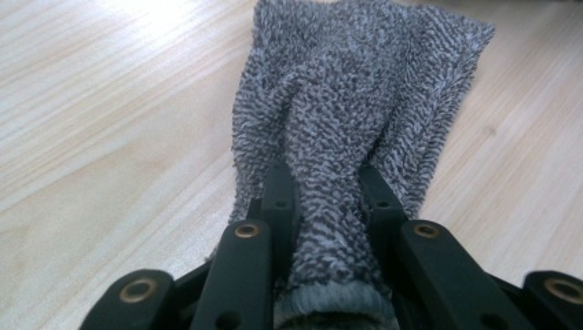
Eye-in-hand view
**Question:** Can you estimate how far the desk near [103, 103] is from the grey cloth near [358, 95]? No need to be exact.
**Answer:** 0.12 metres

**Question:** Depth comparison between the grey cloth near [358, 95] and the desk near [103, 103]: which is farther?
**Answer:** the desk

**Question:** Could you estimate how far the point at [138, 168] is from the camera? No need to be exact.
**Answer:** 0.13 metres

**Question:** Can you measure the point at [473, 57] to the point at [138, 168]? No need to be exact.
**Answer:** 0.17 metres

